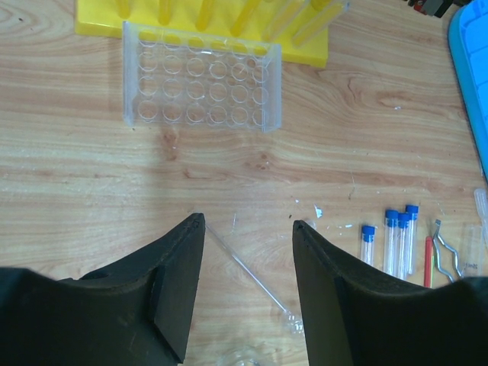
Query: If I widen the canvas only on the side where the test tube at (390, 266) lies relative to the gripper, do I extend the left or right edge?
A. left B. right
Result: B
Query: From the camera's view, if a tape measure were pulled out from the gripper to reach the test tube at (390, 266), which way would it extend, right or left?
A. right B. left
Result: A
